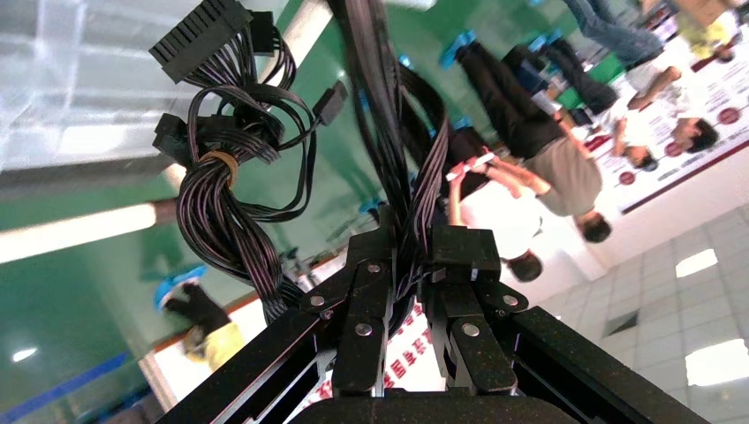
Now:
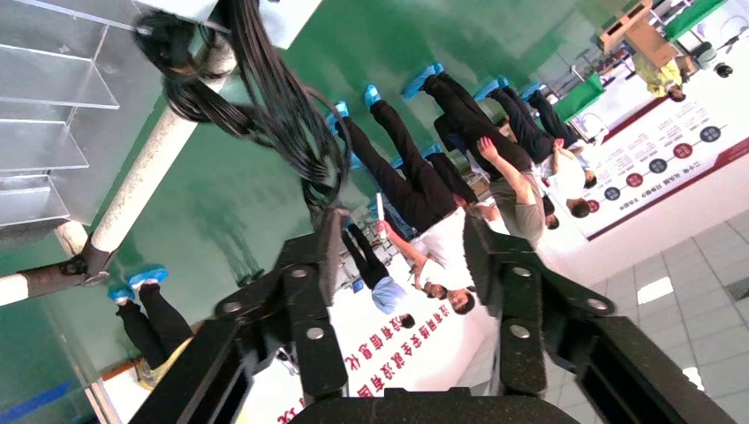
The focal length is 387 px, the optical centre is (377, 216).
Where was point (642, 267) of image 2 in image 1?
[682, 239]
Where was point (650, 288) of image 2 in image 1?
[691, 260]
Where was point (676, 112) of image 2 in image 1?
[722, 74]
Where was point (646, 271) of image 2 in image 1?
[687, 244]
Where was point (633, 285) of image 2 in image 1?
[672, 259]
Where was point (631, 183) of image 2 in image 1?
[670, 152]
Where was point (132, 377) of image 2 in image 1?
[179, 350]
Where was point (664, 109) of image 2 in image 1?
[709, 71]
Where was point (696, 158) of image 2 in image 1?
[743, 123]
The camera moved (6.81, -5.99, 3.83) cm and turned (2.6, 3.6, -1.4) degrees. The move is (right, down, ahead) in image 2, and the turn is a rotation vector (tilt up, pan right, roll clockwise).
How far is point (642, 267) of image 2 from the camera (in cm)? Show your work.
Same point in image 1: (682, 239)
Lens distortion: small
Without the rotation = (682, 239) rotated by (-2.6, -3.6, 1.4) degrees = (645, 262)
Parallax in y = 262 − 267 = -5 px, too small to triangulate
Estimated depth ≈ 559.1 cm
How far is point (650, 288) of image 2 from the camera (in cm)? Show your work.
Same point in image 1: (691, 260)
Lens distortion: small
Without the rotation = (691, 260) rotated by (-2.6, -3.6, 1.4) degrees = (653, 282)
Parallax in y = 282 − 288 = -6 px, too small to triangulate
Estimated depth ≈ 496.4 cm
